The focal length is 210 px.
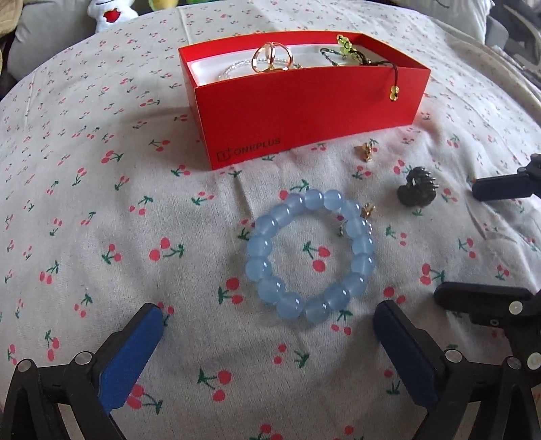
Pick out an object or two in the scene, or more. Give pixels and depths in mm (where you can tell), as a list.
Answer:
- blue bead bracelet [309,254]
- red box [303,101]: 132 mm

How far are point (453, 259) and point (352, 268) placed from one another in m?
0.07

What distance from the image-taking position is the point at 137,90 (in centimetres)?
20.5

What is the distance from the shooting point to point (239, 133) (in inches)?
5.34

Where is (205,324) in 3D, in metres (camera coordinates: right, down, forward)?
(-0.029, 0.042, 0.100)

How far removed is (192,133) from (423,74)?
186 millimetres

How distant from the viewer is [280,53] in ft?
0.57

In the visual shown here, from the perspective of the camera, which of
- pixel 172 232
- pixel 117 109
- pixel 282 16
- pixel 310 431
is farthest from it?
pixel 282 16

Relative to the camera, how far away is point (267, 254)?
11.8 centimetres

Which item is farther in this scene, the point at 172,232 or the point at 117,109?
the point at 117,109

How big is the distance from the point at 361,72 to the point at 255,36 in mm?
100

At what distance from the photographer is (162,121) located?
17.5cm

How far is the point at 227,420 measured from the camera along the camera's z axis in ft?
0.25

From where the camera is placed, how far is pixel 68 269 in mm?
107

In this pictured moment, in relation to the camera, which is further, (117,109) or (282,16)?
(282,16)

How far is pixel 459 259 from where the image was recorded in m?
0.11

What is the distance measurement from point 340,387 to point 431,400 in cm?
4.0

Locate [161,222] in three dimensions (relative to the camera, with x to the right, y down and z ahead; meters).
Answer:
(-0.058, -0.003, 0.124)
